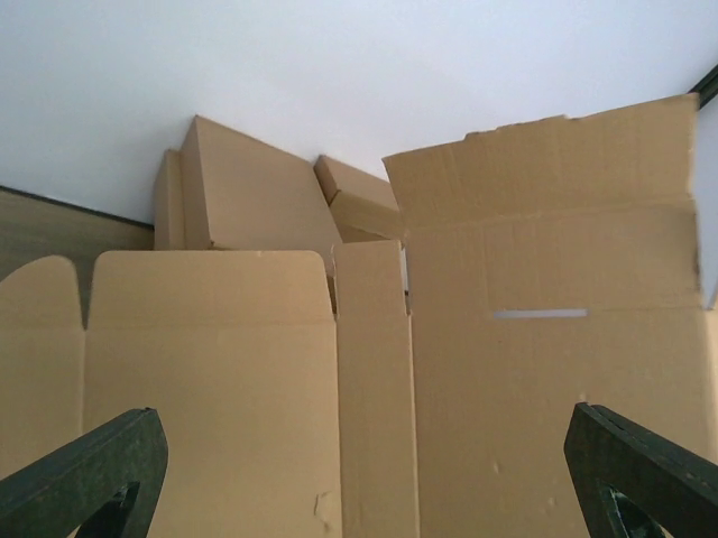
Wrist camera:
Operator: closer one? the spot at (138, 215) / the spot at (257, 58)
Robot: spot at (257, 58)
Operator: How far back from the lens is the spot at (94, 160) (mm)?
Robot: 586
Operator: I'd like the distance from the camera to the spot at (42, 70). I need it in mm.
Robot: 497
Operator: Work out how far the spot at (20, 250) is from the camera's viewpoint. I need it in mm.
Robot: 506
